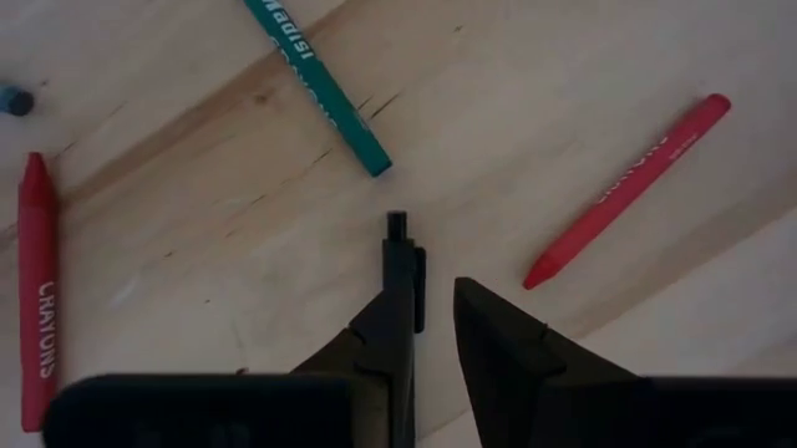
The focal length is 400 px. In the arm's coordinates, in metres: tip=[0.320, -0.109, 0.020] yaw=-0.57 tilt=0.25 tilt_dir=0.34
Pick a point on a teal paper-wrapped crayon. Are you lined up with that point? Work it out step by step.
Teal paper-wrapped crayon: pixel (294, 42)
Where the gripper would land: (418, 270)
Error right in the picture ≈ -0.037 m
Error up in the picture ≈ 0.071 m
Picture right, in the arm's axes = (cos(yaw), sin(yaw)) = (cos(-0.57), sin(-0.57)) = (0.842, -0.540)
Picture up, in the arm's axes = (-sin(yaw), cos(yaw)) = (0.540, 0.842)
Move = error right × picture right + error up × picture up = -0.037 × (0.842, -0.540) + 0.071 × (0.540, 0.842) = (0.007, 0.080) m
Target = tip + move = (0.320, -0.109) + (0.007, 0.080) = (0.327, -0.029) m
Distance to move = √(0.007² + 0.080²) = 0.080 m
Lined up (within 0.02 m)? 0.080 ≥ 0.02, so no
